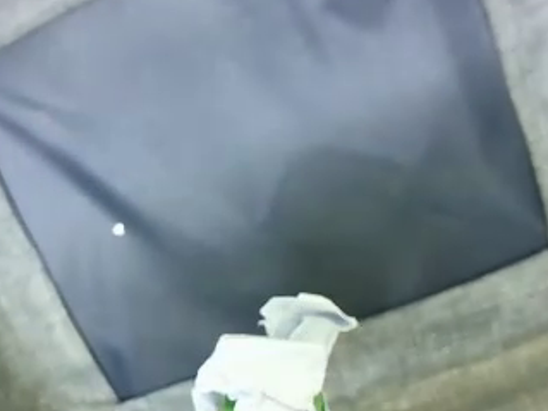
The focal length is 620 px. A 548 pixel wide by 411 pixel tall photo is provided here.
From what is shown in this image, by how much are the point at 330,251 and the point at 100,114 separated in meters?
0.106

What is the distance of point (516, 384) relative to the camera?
225 mm

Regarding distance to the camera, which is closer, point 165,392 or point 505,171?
point 505,171

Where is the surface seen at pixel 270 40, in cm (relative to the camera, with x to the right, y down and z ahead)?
(-0.1, -6.2, 23.2)

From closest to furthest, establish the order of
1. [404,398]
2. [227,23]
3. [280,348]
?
[280,348]
[227,23]
[404,398]

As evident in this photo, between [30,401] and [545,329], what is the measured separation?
221 millimetres

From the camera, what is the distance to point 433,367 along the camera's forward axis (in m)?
0.257

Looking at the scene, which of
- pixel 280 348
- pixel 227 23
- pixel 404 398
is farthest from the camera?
pixel 404 398

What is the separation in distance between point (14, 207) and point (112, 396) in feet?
0.310

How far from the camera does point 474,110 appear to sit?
0.239m

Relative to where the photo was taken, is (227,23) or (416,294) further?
(416,294)

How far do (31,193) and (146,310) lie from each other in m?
0.068

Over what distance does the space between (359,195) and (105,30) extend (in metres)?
0.117

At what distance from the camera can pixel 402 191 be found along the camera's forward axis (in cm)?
24.8

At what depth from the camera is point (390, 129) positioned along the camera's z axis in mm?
242

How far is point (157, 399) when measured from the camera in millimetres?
267

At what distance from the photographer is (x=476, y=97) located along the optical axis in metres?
0.238

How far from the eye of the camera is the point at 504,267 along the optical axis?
0.840 ft

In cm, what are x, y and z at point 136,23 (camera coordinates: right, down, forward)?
(-5.1, -6.9, 22.9)

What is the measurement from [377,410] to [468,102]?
0.130 meters

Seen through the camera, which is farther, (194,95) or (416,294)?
(416,294)

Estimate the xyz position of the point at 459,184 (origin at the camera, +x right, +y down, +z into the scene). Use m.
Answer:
(0.075, -0.009, 0.247)

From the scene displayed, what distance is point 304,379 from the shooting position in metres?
0.144
